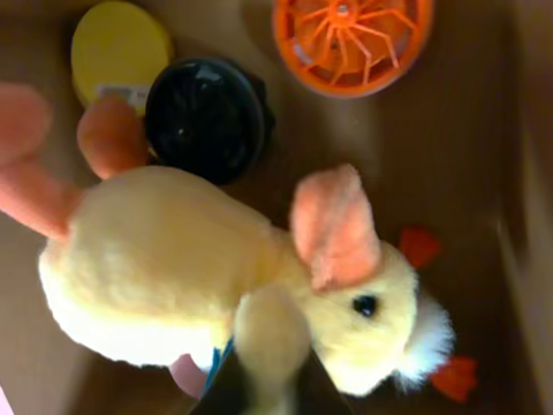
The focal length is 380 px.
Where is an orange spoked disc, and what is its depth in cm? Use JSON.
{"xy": [349, 40], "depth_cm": 12.3}
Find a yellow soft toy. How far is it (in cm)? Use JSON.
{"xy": [157, 255], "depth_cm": 11.0}
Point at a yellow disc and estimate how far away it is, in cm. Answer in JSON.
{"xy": [121, 44], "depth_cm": 16.4}
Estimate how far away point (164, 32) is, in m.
0.162
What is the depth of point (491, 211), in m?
0.152
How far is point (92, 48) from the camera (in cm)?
16.7
